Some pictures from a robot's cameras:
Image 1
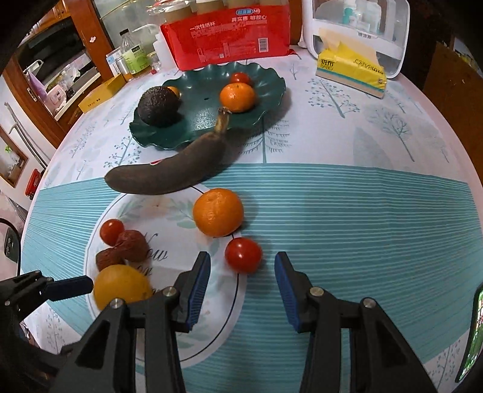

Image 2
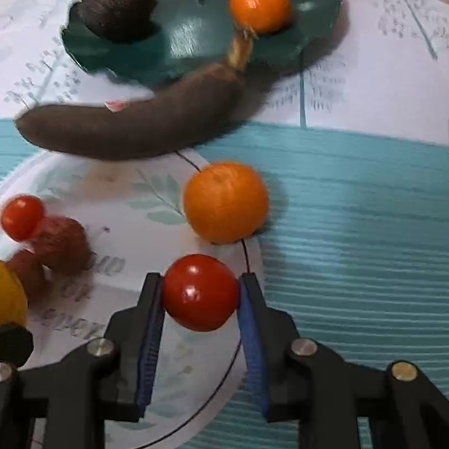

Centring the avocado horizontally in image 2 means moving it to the right.
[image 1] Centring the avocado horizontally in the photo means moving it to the right.
